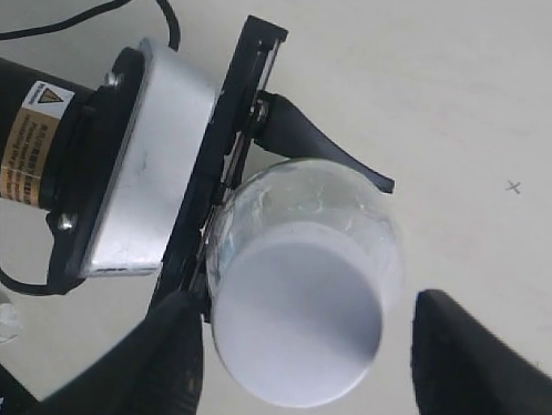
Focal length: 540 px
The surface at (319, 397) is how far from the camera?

4.9 inches

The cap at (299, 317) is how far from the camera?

4.9 inches

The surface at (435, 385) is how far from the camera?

4.1 inches

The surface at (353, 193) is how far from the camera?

6.9 inches

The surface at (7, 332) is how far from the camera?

16.3 inches

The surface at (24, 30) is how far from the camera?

15.6 inches

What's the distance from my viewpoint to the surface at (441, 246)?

13.3 inches

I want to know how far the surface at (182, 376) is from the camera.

4.1 inches

